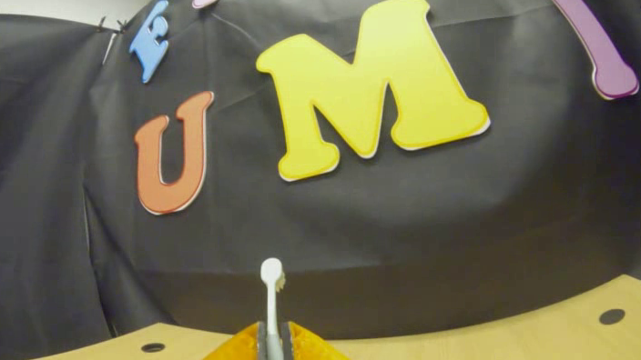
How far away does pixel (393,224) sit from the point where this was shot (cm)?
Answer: 41.1 cm.
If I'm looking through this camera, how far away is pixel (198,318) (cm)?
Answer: 54.8 cm.
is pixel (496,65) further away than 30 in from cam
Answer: Nope.
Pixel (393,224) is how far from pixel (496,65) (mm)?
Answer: 328 mm.
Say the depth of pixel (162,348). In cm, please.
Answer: 44.7 cm.
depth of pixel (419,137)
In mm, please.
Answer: 414 mm.
